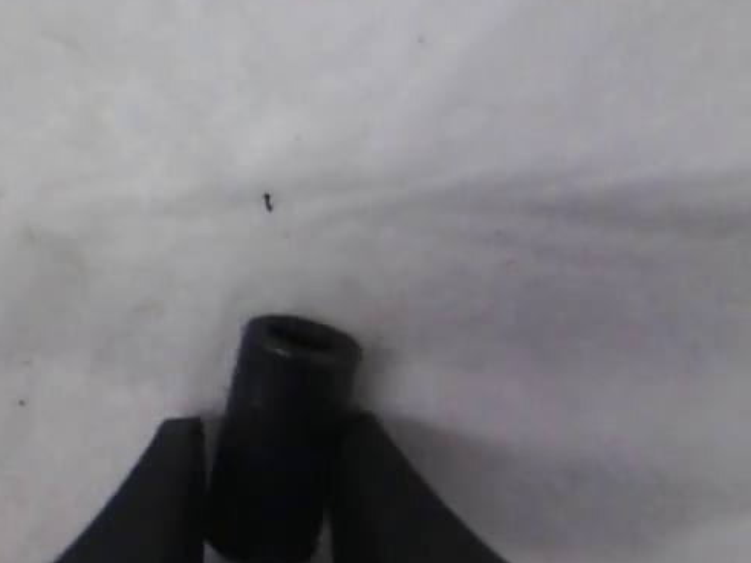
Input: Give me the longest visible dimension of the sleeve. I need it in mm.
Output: 36
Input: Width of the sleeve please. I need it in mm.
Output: 16
